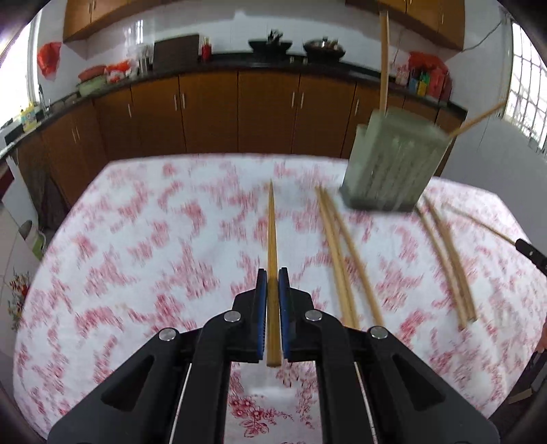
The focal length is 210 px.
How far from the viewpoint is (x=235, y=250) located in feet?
0.736

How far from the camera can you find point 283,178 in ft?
1.060

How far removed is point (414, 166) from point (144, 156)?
1.686 metres

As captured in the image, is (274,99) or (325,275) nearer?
(325,275)

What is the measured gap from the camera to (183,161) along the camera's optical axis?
34.5 cm

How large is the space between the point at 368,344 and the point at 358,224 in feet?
0.731

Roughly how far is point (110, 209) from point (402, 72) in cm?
225.7

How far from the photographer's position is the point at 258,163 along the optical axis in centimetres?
34.9

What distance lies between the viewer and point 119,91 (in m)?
0.950

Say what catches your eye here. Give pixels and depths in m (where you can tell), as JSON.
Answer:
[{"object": "kitchen counter", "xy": [239, 65], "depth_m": 0.991}, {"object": "wooden chopstick", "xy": [272, 232]}, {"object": "pale green slotted utensil holder", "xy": [390, 167], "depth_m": 0.236}, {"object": "table", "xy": [137, 239], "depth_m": 0.218}]

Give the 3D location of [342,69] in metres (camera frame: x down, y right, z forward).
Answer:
(-1.188, 0.539, 1.266)

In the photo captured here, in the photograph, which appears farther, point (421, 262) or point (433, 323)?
point (421, 262)

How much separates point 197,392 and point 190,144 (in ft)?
5.051

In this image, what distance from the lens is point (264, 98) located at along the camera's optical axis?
1.155m

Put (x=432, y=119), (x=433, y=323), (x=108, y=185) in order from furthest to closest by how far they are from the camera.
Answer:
(x=432, y=119) > (x=108, y=185) > (x=433, y=323)

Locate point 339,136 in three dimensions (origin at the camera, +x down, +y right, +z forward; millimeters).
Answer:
(-606, 472, 1363)

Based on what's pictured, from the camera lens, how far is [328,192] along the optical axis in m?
0.309

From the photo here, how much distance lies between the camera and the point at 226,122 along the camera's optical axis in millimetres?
1253
